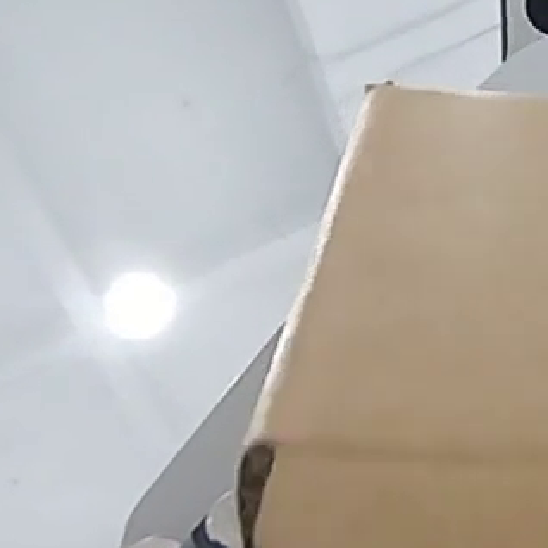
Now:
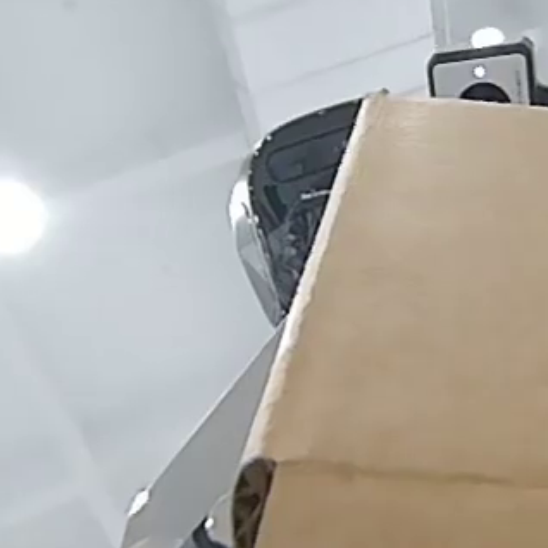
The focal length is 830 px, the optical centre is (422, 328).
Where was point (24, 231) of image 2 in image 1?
[157, 316]
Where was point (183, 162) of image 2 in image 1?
[297, 241]
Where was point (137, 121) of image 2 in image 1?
[252, 205]
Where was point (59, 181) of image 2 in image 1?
[184, 268]
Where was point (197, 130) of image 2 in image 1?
[309, 208]
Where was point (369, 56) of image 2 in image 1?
hidden
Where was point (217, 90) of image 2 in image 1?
[326, 168]
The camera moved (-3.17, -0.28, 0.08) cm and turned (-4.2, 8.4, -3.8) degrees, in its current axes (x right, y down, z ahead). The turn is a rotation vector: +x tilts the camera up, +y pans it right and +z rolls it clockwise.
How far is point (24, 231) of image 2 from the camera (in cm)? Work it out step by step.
Same point in image 1: (157, 316)
Lens distortion: small
With the camera's turn undone = (157, 316) rotated by (4.2, -8.4, 3.8) degrees = (17, 229)
Parallax in x = 17 - 24 = -7 px, too small to triangulate
Depth ≈ 395.9 cm
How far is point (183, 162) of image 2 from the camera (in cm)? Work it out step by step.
Same point in image 1: (297, 241)
Lens distortion: small
With the camera's turn undone = (297, 241) rotated by (4.2, -8.4, 3.8) degrees = (175, 162)
Parallax in x = 175 - 183 = -8 px, too small to triangulate
Depth ≈ 410.1 cm
